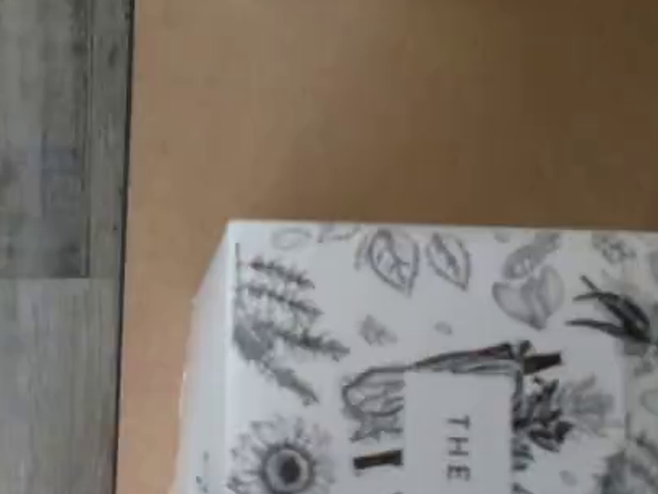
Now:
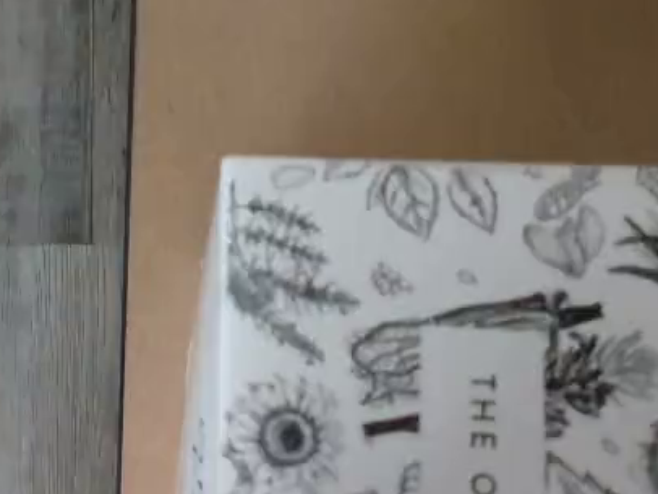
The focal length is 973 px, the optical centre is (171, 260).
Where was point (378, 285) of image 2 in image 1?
[366, 336]
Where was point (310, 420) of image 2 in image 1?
[306, 455]
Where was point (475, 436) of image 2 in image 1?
[451, 469]
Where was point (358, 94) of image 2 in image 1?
[344, 141]
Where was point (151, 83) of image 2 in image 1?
[149, 129]
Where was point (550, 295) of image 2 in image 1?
[516, 345]
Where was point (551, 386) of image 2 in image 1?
[517, 425]
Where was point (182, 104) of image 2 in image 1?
[178, 149]
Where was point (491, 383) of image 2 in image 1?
[465, 422]
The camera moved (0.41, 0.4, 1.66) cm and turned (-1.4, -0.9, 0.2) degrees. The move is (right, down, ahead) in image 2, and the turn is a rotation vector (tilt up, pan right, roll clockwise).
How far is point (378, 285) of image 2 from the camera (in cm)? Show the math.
Match in image 1: (366, 336)
Lens distortion: small
With the camera's turn undone = (366, 336) rotated by (1.4, 0.9, -0.2) degrees = (382, 312)
Parallax in y = 312 - 285 = 27 px
Pixels from centre = 312 - 260 = 52 px
Depth = (focal length * move down - pixels from centre * move ahead) / parallax = (973 * 0.4 - 52 * 1.66) / 27 = (389.2 - 86.32) / 27 = 302.88 / 27 = 11.2 cm
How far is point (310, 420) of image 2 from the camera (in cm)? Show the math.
Match in image 1: (306, 455)
Lens distortion: small
With the camera's turn undone = (306, 455) rotated by (1.4, 0.9, -0.2) degrees = (322, 430)
Parallax in x = 322 - 310 = 12 px
Pixels from centre = 322 - 171 = 151 px
Depth = (focal length * move right - pixels from centre * move ahead) / parallax = (973 * 0.41 - 151 * 1.66) / 12 = (398.93 - 250.66) / 12 = 148.27 / 12 = 12.4 cm
